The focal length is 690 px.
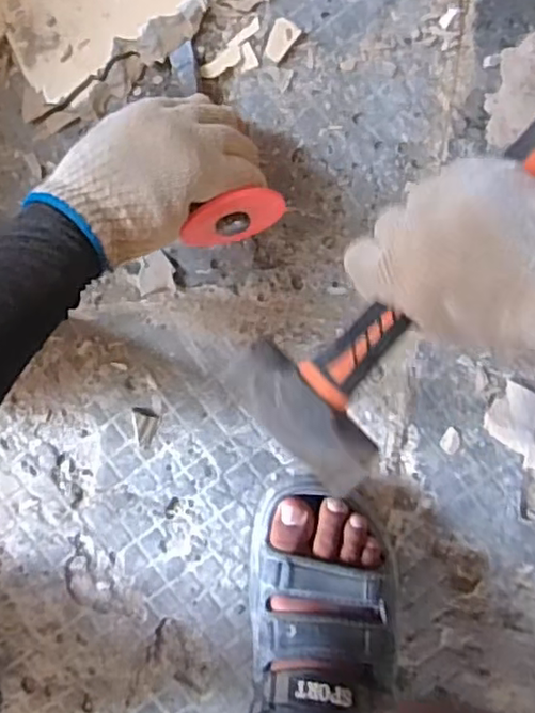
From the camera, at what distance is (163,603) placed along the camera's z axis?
603 mm

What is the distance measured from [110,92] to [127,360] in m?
0.22

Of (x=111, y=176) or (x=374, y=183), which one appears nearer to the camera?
(x=111, y=176)

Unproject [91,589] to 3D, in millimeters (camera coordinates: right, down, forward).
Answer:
(-147, 186, 601)

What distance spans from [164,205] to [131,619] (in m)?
0.36

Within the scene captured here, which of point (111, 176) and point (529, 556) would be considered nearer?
point (111, 176)

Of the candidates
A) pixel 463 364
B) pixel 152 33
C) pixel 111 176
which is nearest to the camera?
pixel 111 176

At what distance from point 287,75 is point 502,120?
17.3 cm

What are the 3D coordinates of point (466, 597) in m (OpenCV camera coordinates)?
(0.156, 0.185, 0.608)

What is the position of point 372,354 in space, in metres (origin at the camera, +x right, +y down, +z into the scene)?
(0.061, -0.004, 0.421)

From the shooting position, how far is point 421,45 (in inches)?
20.73

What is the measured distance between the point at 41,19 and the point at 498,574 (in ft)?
1.89

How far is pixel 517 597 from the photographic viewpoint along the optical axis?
612 millimetres

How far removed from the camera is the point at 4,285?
35.5cm

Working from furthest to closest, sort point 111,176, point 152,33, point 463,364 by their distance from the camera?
point 463,364 > point 152,33 > point 111,176

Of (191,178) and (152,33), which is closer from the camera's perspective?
(191,178)

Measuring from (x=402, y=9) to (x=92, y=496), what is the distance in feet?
1.53

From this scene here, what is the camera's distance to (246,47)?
0.52m

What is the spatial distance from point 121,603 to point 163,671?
0.07m

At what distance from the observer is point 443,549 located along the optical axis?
0.60 m

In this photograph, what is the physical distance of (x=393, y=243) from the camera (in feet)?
1.28

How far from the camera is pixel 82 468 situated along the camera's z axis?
0.58 meters

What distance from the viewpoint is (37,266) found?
371mm
